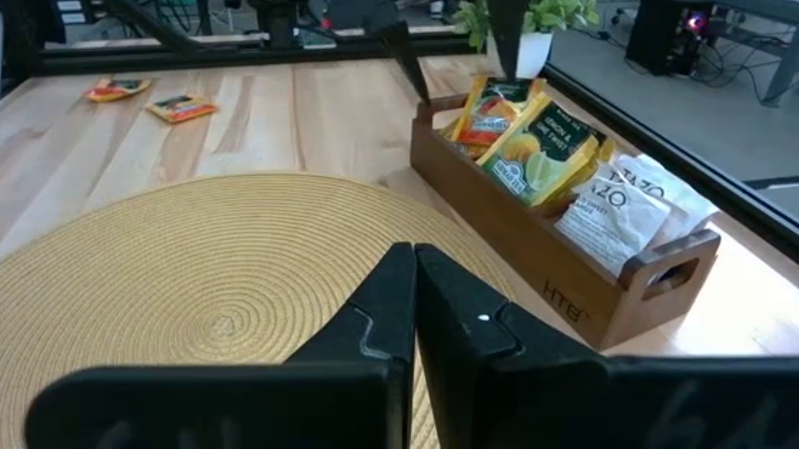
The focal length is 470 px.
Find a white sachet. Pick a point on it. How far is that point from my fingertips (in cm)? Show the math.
Where the fingertips would meet: pixel (422, 270), depth: about 10.9 cm
White sachet: pixel (613, 219), depth: about 27.6 cm
Forward = object depth - fingertip depth = 27.6 - 10.9 = 16.7 cm
Right of the fingertips: about 13.1 cm
Down from the fingertips: about -0.1 cm
Total distance = sqrt(forward^2 + right^2 + down^2) = sqrt(16.7^2 + 13.1^2 + (-0.1)^2) = 21.2 cm
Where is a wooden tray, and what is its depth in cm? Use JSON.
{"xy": [613, 308], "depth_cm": 25.8}
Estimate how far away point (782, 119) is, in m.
2.65
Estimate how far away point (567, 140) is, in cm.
32.4
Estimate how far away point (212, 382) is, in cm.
3.4
